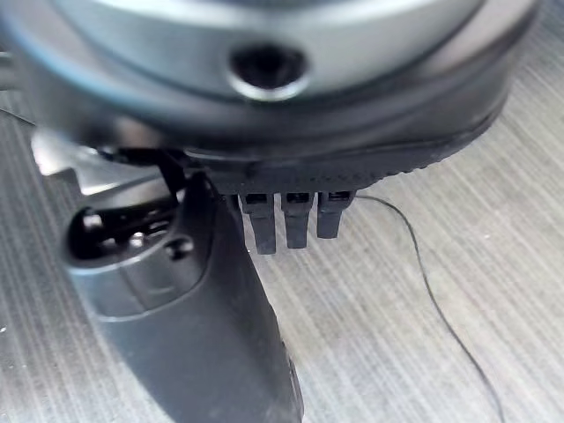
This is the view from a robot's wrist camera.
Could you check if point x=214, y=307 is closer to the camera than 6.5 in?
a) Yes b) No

a

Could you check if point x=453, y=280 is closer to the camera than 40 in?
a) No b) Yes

b

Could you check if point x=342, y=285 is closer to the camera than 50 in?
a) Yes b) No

a

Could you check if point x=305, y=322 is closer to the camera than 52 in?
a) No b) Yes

b

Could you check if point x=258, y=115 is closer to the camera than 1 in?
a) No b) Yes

a

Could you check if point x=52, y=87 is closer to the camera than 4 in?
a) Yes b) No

a

